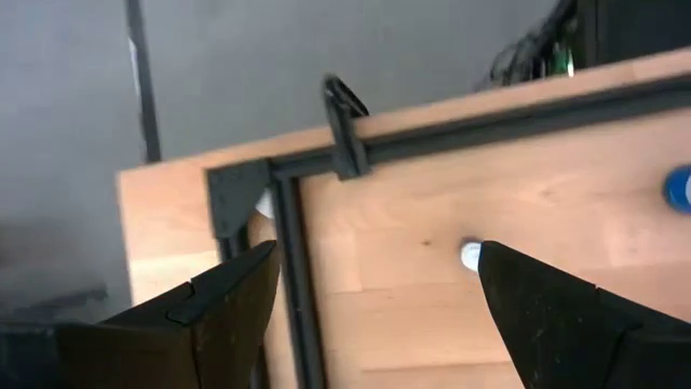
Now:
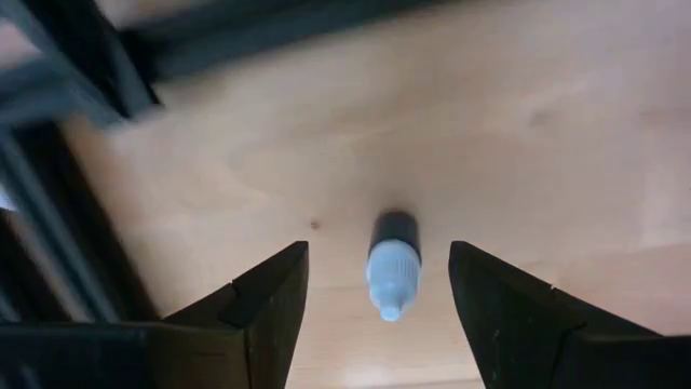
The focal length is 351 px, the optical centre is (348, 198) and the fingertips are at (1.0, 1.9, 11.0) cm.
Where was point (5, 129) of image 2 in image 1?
[288, 176]
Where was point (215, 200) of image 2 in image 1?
[372, 225]
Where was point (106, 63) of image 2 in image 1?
[355, 151]
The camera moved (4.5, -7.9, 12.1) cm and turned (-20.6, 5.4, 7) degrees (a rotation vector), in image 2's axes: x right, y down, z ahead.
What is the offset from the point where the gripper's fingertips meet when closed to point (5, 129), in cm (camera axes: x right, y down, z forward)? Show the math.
Match in image 1: (288, 176)
Lens distortion: small
Corrected for the turn = (288, 176) rotated by (20.6, -5.4, -7) degrees = (235, 49)
Parallax in x = 235 - 5 = 230 px
Pixels from centre = 235 - 348 = -113 px
Depth = (focal length * move right - pixels from centre * move ahead) / parallax = (351 * 4.5 - (-113) * 12.1) / 230 = (1579.5 - (-1367.3)) / 230 = 2946.8 / 230 = 12.8 cm
Right of the camera: about -12.7 cm
Down from the camera: about -2.6 cm
Offset = (right, down, depth) - fingertips = (-12.7, -2.6, 12.8) - (1.0, 1.9, 11.0) = (-13.7, -4.5, 1.8) cm
Between the fingers? no
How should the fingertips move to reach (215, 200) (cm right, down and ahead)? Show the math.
Match in image 1: (372, 225)
Lens distortion: small
Corrected for the turn = (372, 225) rotated by (20.6, -5.4, -7) degrees = (334, 95)
Parallax in x = 334 - 215 = 119 px
Pixels from centre = 334 - 348 = -14 px
Depth = (focal length * move right - pixels from centre * move ahead) / parallax = (351 * 4.5 - (-14) * 12.1) / 119 = (1579.5 - (-169.4)) / 119 = 1748.9 / 119 = 14.7 cm
Right of the camera = (x - centre x) * depth / focal length = (215 - 348) * 14.7 / 351 = -5.6 cm
Down from the camera = (y - centre y) * depth / focal length = (200 - 198) * 14.7 / 351 = 0.1 cm
Offset = (right, down, depth) - fingertips = (-5.6, 0.1, 14.7) - (1.0, 1.9, 11.0) = (-6.6, -1.8, 3.7) cm
Between the fingers? no
